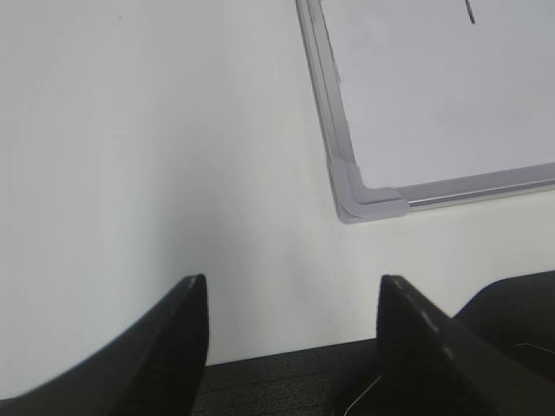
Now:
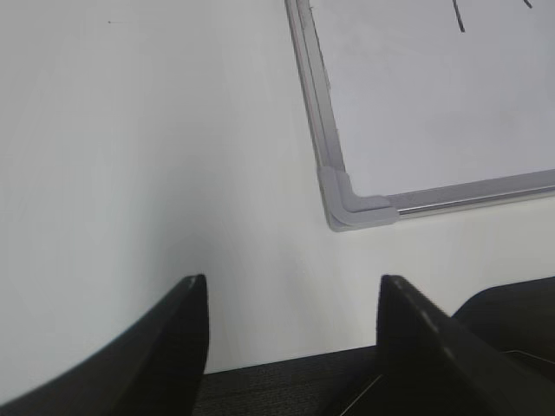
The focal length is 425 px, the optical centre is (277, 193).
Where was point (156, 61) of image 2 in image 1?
[166, 55]
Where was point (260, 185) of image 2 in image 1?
[269, 177]
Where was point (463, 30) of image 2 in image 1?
[474, 23]
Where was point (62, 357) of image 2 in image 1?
[72, 346]
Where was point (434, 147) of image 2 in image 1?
[445, 139]
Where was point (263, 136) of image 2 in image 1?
[272, 128]
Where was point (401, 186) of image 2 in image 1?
[412, 178]
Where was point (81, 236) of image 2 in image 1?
[91, 227]
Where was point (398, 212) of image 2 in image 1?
[409, 204]
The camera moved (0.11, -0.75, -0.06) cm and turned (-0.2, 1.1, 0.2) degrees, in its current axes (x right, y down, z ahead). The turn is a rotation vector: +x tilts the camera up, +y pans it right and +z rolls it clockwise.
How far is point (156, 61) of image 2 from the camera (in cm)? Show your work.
In image 1: (166, 55)
Lens distortion: small
Corrected for the turn = (166, 55) rotated by (0.2, -1.1, -0.2) degrees = (157, 53)
Parallax in y = 53 - 61 = -8 px, too small to triangulate
Depth ~ 36.9 cm
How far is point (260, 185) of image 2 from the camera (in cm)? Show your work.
In image 1: (269, 177)
Lens distortion: small
Corrected for the turn = (269, 177) rotated by (0.2, -1.1, -0.2) degrees = (261, 176)
Parallax in y = 176 - 185 = -9 px, too small to triangulate
Depth ~ 33.3 cm
